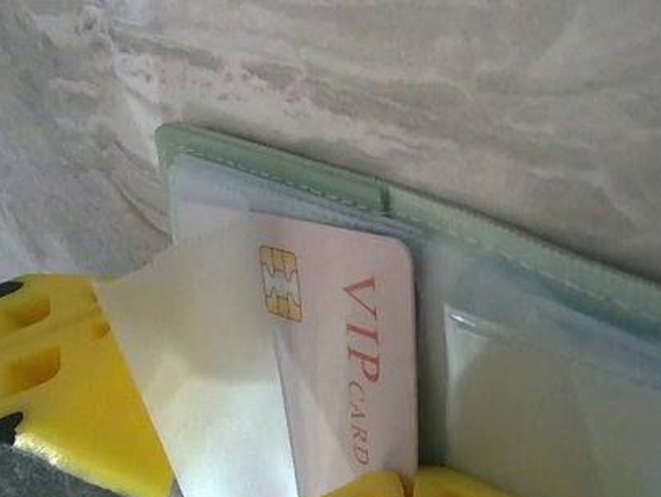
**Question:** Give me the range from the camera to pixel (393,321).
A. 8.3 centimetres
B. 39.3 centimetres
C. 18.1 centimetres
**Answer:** A

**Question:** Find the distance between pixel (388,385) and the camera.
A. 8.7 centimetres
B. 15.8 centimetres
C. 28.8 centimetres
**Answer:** A

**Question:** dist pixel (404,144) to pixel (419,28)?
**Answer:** 1.5 centimetres

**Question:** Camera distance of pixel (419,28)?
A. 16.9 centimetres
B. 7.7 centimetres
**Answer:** B

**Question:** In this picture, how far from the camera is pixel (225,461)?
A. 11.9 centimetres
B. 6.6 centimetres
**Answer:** A

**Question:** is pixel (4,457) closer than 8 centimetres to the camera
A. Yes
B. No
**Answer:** B

